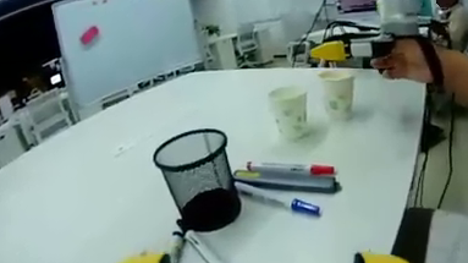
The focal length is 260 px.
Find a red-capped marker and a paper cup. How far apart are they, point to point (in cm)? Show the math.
Red-capped marker: at (257, 166), depth ≈ 37.8 cm
Paper cup: at (290, 99), depth ≈ 42.4 cm
Gap in the image plane ≈ 11.8 cm
Depth gap = 42.4 − 37.8 = 4.6 cm
Total distance = √(gap in the image plane² + depth gap²) = √(11.8² + 4.6²) = 12.7 cm
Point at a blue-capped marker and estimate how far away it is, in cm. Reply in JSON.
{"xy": [297, 206], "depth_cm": 29.2}
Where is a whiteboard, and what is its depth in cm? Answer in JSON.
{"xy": [146, 40], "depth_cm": 133.3}
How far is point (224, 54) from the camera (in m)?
4.38
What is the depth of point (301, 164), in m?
0.37
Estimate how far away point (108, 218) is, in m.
0.33
